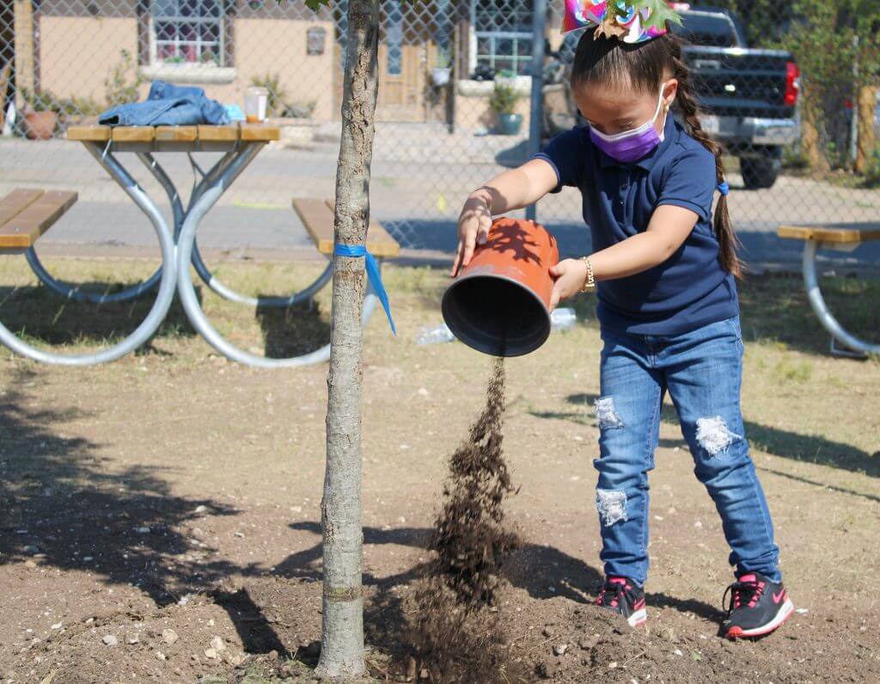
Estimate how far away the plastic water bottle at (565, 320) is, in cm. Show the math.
Edges: (551, 318), (576, 318)
Real size ~ 14.9 cm
Size in the image = 576 - 551 = 25 px
Focal length ~ 1100 px
Depth = focal length * real size / size in the image = 1100 * 14.9 / 25 = 655.6 cm
